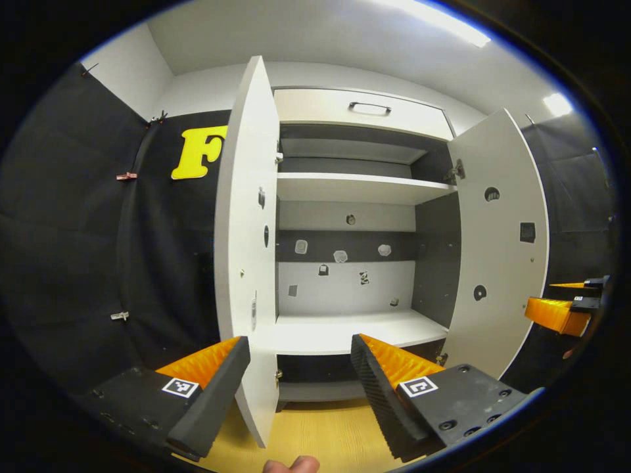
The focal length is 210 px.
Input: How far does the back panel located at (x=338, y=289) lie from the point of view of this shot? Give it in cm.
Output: About 68.9 centimetres from the camera.
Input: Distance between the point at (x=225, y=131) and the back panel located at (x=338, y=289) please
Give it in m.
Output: I'd say 0.875 metres.
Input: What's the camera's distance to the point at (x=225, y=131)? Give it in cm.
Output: About 75.7 centimetres from the camera.
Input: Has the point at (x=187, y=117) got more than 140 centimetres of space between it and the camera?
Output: nope
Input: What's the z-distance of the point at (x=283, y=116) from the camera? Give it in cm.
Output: I'd estimate 41.9 centimetres.
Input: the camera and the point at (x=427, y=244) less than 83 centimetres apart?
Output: yep
